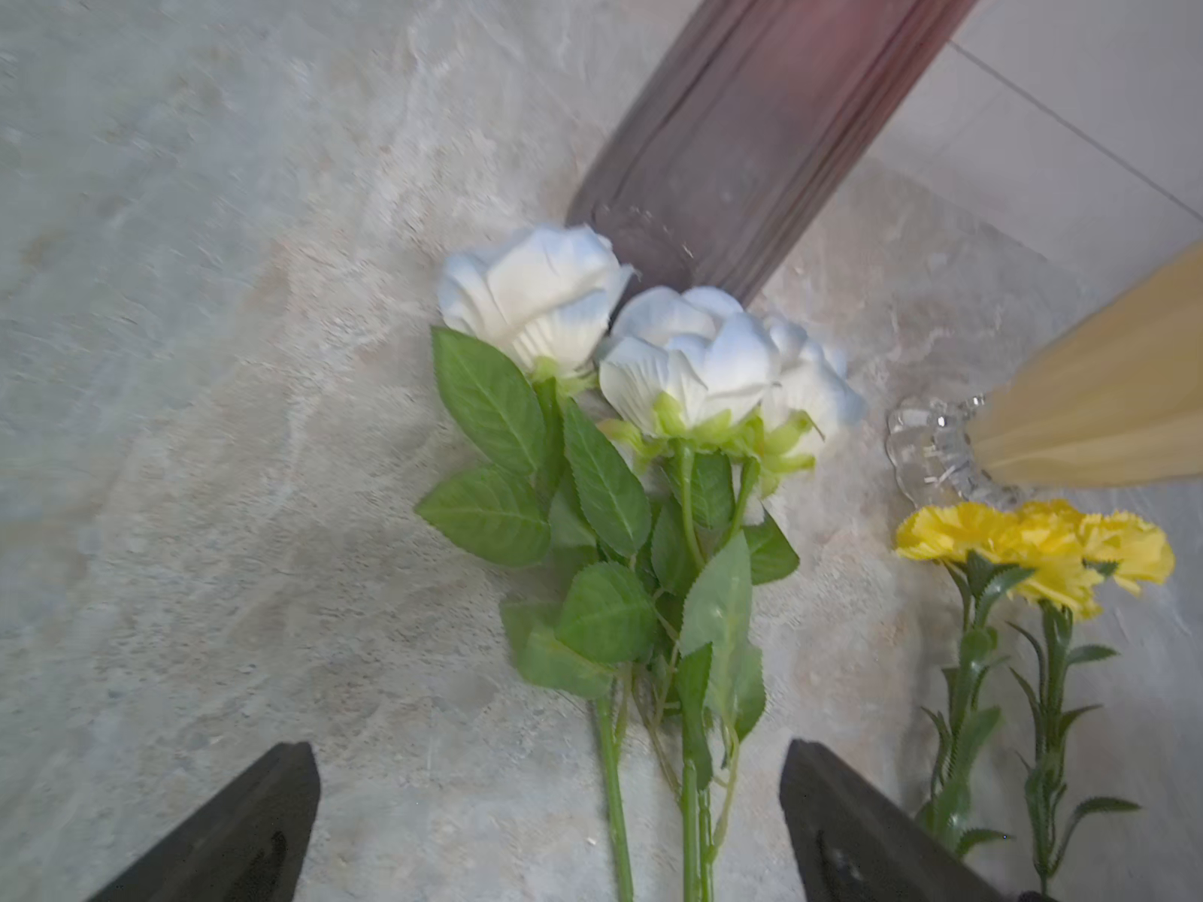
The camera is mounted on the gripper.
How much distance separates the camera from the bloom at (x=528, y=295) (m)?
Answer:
0.185
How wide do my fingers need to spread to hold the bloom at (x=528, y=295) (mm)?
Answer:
59
